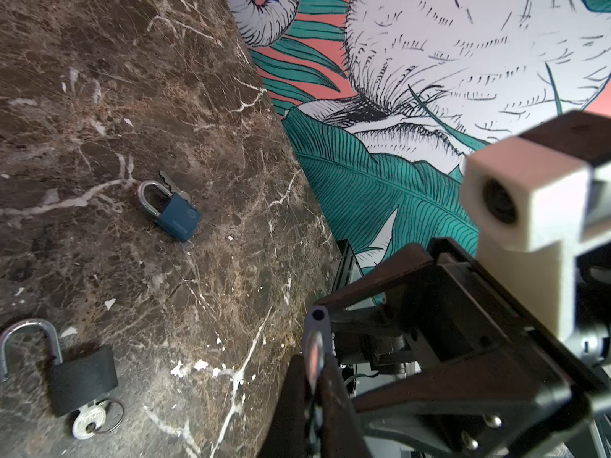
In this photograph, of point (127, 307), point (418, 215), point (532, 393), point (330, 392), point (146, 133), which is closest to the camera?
point (330, 392)

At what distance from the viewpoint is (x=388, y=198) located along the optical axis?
65.1 cm

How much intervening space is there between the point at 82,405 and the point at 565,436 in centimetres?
25.5

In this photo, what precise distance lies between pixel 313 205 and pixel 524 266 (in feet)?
1.640

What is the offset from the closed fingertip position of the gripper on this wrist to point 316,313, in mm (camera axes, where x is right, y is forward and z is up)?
(5, 47, 5)

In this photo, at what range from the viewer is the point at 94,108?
232 mm

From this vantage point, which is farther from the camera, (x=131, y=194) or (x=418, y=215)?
(x=418, y=215)

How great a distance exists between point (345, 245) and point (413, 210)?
0.198 metres

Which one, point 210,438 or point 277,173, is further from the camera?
point 277,173

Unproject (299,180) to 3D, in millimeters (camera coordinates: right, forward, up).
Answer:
(-12, 571, 103)

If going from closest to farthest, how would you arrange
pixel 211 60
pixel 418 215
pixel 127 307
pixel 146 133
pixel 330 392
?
pixel 330 392
pixel 127 307
pixel 146 133
pixel 211 60
pixel 418 215

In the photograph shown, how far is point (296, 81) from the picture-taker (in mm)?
599

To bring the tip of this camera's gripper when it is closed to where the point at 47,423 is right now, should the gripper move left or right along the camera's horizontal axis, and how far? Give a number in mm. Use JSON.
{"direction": "left", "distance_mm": 156}

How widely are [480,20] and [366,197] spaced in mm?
390

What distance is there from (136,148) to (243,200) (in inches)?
5.89

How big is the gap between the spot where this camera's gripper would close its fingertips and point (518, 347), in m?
0.090

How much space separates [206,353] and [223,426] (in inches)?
2.65

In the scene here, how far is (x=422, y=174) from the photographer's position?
603 mm

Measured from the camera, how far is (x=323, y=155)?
65.4 cm

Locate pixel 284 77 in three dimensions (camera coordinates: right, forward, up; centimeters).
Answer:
(-5.0, 60.3, 33.8)

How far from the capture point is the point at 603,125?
84 mm

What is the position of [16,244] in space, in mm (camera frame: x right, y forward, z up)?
(-185, 169, -9)

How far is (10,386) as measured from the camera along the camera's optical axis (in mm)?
153

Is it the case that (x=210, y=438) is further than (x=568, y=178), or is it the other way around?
(x=210, y=438)

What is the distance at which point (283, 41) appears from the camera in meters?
0.571

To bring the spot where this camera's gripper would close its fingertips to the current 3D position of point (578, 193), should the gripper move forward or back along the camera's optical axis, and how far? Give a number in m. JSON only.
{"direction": "back", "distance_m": 0.017}

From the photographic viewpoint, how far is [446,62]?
0.499 m
